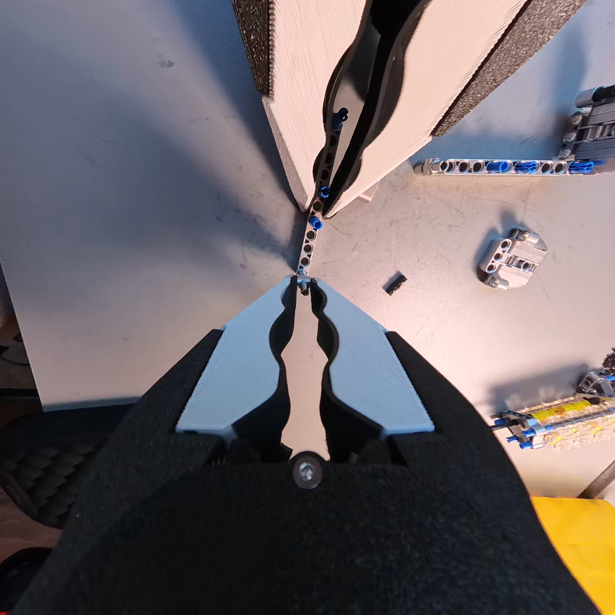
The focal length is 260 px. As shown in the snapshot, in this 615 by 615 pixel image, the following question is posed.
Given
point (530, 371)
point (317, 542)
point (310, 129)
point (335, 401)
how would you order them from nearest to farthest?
point (317, 542), point (335, 401), point (310, 129), point (530, 371)

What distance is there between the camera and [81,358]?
177 millimetres

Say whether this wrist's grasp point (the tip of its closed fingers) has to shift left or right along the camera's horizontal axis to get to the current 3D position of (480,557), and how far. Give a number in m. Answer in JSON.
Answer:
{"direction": "right", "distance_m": 0.028}

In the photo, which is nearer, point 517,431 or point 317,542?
point 317,542

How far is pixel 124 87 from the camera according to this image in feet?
0.395

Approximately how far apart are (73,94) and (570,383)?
0.410 meters

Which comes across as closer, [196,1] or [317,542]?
[317,542]

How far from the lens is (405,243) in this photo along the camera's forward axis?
167 mm

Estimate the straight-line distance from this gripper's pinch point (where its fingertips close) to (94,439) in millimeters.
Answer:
189

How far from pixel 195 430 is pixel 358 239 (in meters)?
0.137

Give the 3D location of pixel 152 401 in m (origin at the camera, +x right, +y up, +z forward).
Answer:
(-0.042, -0.026, 0.070)

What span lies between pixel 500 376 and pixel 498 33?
238 mm

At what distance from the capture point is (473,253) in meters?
0.175

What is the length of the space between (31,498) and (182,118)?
11.74 inches

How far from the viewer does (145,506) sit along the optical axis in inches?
1.86

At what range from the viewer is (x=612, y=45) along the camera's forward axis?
13.3cm

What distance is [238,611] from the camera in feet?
0.120

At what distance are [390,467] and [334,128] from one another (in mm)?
147

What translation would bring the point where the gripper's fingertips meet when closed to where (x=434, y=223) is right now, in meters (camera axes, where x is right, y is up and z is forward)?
(0.080, 0.039, 0.011)

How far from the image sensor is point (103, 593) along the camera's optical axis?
0.038 metres

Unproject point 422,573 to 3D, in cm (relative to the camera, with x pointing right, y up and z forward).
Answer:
(1.8, -4.1, 4.0)

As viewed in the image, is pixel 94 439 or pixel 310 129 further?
pixel 94 439

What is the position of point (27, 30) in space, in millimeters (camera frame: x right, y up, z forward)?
(-118, 117, 109)

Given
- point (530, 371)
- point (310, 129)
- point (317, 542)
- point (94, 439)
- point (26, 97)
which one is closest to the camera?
point (317, 542)

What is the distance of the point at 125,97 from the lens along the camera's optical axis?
12.2 cm

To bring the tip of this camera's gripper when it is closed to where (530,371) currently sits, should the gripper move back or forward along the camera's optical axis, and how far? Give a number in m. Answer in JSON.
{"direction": "forward", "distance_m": 0.075}

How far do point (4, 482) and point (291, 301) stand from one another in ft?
0.878
